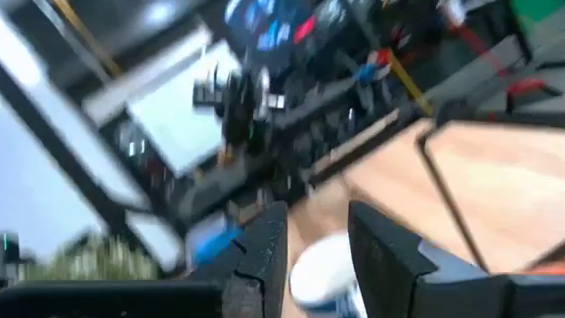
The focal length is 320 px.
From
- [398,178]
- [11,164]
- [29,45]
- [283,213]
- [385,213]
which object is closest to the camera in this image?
[283,213]

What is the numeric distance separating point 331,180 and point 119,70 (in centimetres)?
281.7

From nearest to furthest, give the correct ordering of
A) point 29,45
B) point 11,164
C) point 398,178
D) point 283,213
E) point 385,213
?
point 283,213 < point 385,213 < point 398,178 < point 11,164 < point 29,45

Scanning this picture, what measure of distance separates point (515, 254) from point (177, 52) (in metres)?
3.108

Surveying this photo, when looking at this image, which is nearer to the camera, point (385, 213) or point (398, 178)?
point (385, 213)

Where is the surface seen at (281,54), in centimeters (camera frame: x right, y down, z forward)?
(-0.4, -41.7, 126.3)

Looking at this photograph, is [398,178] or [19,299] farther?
[398,178]

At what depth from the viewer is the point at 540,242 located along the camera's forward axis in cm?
24.1

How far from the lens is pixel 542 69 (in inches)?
108.89

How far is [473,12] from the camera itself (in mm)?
2818

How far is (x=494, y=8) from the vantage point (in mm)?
2845

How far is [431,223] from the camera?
0.339 metres

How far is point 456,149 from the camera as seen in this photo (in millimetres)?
451

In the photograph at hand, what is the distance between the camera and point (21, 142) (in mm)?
1976

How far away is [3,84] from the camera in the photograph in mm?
638

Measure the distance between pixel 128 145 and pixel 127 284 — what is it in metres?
3.417

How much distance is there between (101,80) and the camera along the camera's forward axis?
2.907m

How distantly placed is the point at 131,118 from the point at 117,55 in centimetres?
58.2

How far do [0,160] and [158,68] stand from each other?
143.4 centimetres

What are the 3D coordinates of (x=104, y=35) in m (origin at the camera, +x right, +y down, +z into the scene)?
(-1.580, -1.092, 2.829)

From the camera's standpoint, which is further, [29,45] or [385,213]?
[29,45]

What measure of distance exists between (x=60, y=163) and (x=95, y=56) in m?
2.652

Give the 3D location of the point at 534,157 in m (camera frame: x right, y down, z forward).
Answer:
(0.276, -0.002, 0.336)
